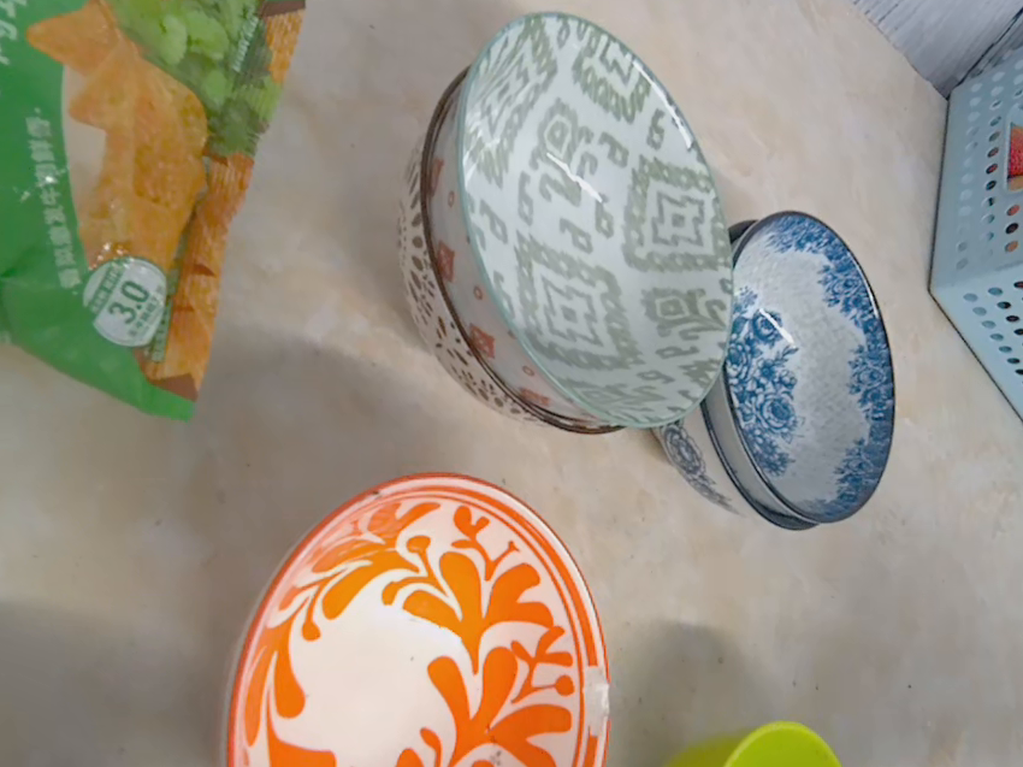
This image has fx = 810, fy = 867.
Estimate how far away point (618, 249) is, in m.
0.289
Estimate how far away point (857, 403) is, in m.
0.352
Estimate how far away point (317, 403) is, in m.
0.253
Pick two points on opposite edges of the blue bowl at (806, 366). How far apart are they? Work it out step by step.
Actual size ~ 11.5 cm
Edge pixels: (808, 216), (808, 520)
Size in pixels = 520 - 216 = 304 px
